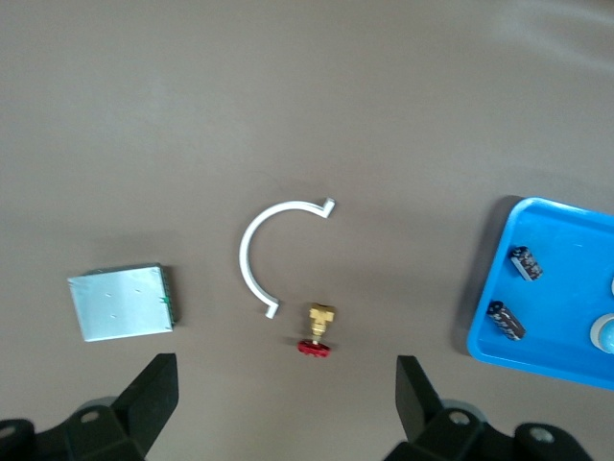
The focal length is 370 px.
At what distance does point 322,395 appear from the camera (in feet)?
1.996

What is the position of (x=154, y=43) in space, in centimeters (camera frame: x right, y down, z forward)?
(-21.4, -26.3, 50.9)

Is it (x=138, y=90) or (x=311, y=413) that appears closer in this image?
(x=138, y=90)

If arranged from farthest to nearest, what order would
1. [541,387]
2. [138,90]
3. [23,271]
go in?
[541,387], [23,271], [138,90]

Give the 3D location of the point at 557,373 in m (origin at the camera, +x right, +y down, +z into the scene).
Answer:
(0.393, 0.219, 0.584)

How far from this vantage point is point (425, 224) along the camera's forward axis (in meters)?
0.565

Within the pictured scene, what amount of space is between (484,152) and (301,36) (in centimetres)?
31.2

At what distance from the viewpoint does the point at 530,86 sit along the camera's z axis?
535 mm

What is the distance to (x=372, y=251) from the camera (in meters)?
0.569

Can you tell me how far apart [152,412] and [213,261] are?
44.7cm

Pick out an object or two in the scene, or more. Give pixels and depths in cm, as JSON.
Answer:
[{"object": "tray", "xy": [567, 287], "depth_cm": 58.8}]

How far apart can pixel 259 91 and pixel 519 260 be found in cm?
45.2

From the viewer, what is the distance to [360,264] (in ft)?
1.878

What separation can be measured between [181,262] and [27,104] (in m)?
0.306

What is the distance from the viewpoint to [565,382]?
2.037ft

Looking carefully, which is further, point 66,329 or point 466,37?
point 66,329

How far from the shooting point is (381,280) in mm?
578

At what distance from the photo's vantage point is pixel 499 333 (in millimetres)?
596
